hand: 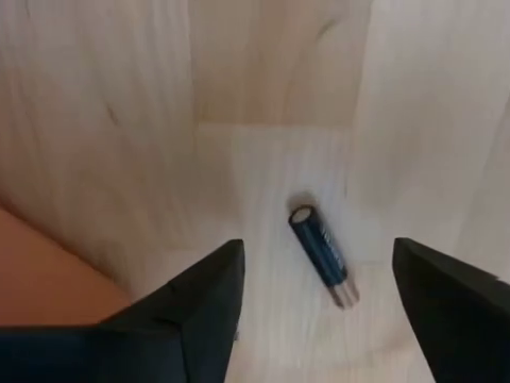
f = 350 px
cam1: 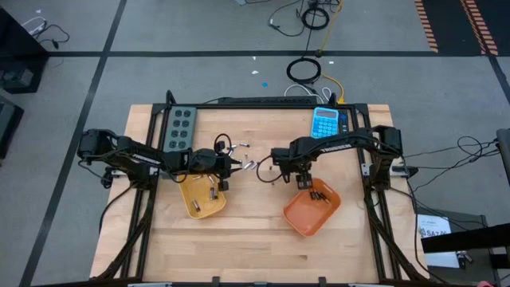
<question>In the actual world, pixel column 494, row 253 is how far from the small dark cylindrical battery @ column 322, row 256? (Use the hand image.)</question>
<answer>6.7 cm</answer>
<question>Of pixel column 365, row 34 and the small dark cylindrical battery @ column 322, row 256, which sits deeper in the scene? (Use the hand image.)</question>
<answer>the small dark cylindrical battery @ column 322, row 256</answer>
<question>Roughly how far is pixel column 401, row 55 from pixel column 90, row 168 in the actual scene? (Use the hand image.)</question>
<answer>9.7 cm</answer>
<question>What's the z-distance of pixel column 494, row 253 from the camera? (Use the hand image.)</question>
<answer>11.9 cm</answer>
